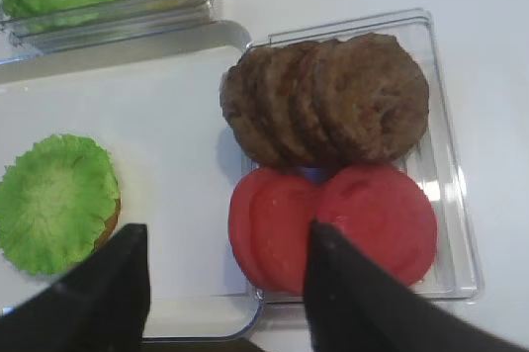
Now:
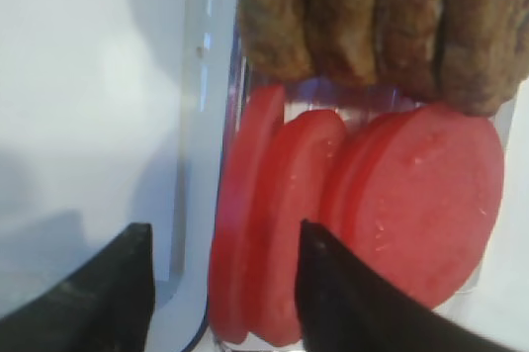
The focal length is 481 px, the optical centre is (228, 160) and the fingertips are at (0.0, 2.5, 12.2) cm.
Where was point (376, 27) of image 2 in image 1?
[296, 132]
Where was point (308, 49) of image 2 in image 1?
[275, 149]
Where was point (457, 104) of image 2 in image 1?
[354, 158]
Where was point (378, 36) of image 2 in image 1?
[299, 135]
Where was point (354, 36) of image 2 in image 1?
[287, 138]
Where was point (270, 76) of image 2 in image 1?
[259, 163]
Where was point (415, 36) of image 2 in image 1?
[309, 130]
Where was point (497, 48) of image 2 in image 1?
[352, 127]
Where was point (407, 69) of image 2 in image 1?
[319, 146]
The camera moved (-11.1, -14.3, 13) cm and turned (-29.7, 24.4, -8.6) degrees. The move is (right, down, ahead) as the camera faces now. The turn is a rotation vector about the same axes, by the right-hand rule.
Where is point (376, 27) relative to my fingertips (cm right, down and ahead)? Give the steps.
Same point in image 1: (296, 132)
Lens distortion: small
With the camera's turn undone = (296, 132) rotated by (29.7, -24.4, 8.6) degrees = (102, -166)
Shift in x = 102 - 376 = -274 px
Pixels from centre = 102 - 228 = -126 px
Depth = (focal length * move right - pixels from centre * move ahead) / shift = (481 * (-11.1) - (-126) * 13) / (-274) = (-5339.1 - (-1638)) / (-274) = -3701.1 / (-274) = 13.5 cm
Right of the camera = (x - centre x) * depth / focal length = (376 - 228) * 13.5 / 481 = 4.2 cm
Down from the camera = (y - centre y) * depth / focal length = (27 - 160) * 13.5 / 481 = -3.7 cm
Offset = (right, down, depth) - fingertips = (4.2, -3.7, 13.5) - (0.0, 2.5, 12.2) = (4.2, -6.2, 1.3) cm
Is that point where the fingertips would close? no
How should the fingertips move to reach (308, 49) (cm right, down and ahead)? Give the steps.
Same point in image 1: (275, 149)
Lens distortion: small
With the camera's turn undone = (275, 149) rotated by (29.7, -24.4, 8.6) degrees = (73, -150)
Shift in x = 73 - 308 = -235 px
Pixels from centre = 73 - 228 = -155 px
Depth = (focal length * move right - pixels from centre * move ahead) / shift = (481 * (-11.1) - (-155) * 13) / (-235) = (-5339.1 - (-2015)) / (-235) = -3324.1 / (-235) = 14.1 cm
Right of the camera = (x - centre x) * depth / focal length = (308 - 228) * 14.1 / 481 = 2.3 cm
Down from the camera = (y - centre y) * depth / focal length = (49 - 160) * 14.1 / 481 = -3.3 cm
Offset = (right, down, depth) - fingertips = (2.3, -3.3, 14.1) - (0.0, 2.5, 12.2) = (2.3, -5.8, 1.9) cm
Is that point where the fingertips would close? no
